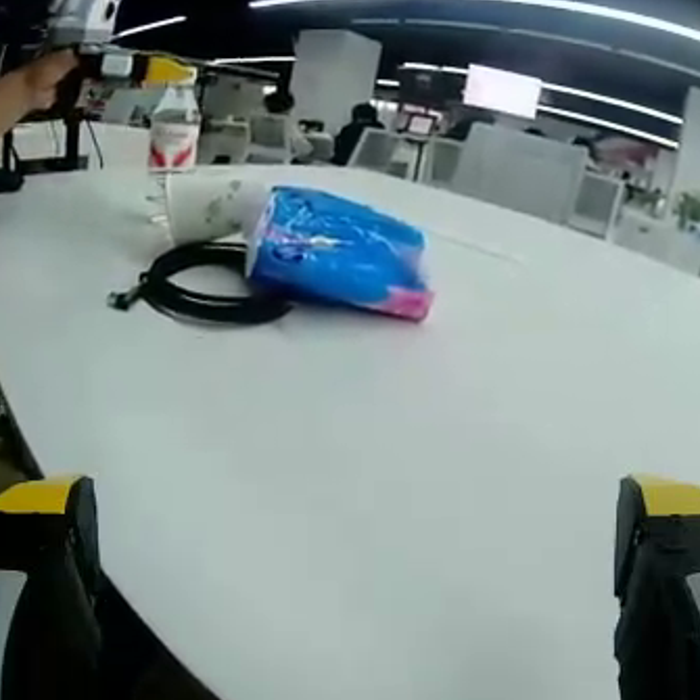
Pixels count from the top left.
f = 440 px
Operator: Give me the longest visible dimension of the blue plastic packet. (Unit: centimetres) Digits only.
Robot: 12.7
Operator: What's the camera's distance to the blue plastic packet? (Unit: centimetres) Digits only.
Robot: 31.4
